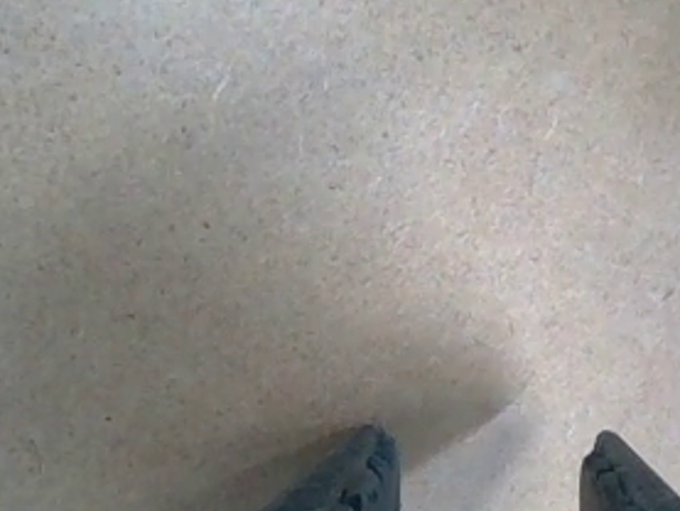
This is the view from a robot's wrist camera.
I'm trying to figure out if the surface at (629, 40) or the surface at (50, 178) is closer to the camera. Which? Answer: The nearer to the camera, of the surface at (629, 40) and the surface at (50, 178), is the surface at (50, 178).
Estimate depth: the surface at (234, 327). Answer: The camera's distance to the surface at (234, 327) comes out to 13.1cm.
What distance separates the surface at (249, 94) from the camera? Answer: The z-distance from the camera to the surface at (249, 94) is 12.2cm.
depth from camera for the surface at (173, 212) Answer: Judging by eye, the surface at (173, 212) is 12.2cm from the camera.
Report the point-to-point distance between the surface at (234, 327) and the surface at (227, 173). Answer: distance from the surface at (234, 327) to the surface at (227, 173) is roughly 1.9cm
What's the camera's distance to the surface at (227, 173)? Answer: The surface at (227, 173) lies at roughly 12.4cm from the camera.
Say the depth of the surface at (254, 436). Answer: The z-distance from the camera to the surface at (254, 436) is 13.8cm.
